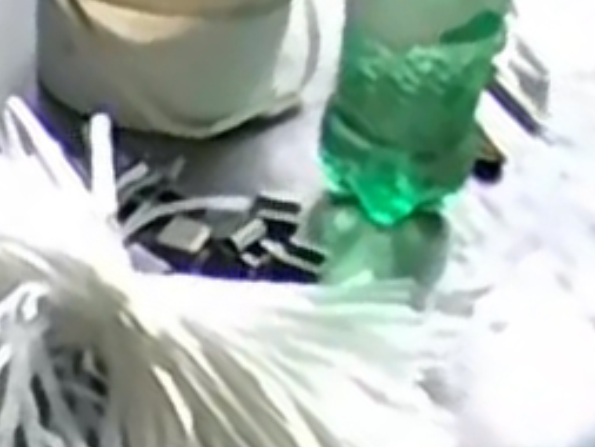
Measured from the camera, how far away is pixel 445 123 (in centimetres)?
120.3

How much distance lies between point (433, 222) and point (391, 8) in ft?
0.558

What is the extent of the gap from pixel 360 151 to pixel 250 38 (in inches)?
5.75

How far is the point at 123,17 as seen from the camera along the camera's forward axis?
4.016 ft

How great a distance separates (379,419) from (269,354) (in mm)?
70

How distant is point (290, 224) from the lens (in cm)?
118.9

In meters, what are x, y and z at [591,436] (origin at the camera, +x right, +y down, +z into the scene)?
(0.179, 0.130, 1.091)

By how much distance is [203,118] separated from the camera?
4.113ft

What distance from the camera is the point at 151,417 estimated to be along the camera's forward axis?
0.950 m

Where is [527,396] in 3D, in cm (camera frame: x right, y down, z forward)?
(14.0, 10.5, 108.1)

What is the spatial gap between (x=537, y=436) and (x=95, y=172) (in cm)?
31.2

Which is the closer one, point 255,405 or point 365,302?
point 255,405

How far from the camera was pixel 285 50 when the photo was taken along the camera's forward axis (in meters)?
1.351

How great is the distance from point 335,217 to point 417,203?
6.1 centimetres

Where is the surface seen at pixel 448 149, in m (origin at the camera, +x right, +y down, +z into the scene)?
(0.105, -0.052, 1.232)

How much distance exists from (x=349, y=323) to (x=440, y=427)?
0.257 feet

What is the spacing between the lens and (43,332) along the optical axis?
97.7 cm

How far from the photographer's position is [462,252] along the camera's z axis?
3.956 feet

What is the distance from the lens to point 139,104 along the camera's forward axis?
4.057 feet
